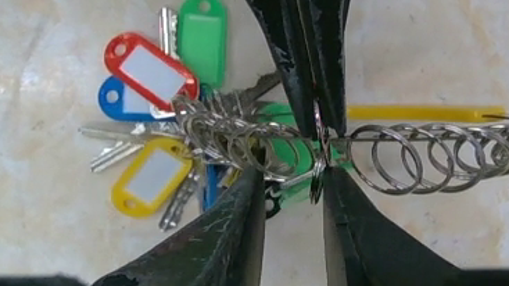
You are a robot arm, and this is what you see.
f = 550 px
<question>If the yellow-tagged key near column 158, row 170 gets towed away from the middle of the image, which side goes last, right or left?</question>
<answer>right</answer>
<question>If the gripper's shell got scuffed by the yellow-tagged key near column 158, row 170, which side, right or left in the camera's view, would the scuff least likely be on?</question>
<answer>right</answer>
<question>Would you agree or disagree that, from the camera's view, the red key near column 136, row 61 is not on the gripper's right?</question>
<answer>agree</answer>
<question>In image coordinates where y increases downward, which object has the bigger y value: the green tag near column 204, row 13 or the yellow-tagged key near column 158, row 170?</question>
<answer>the yellow-tagged key</answer>
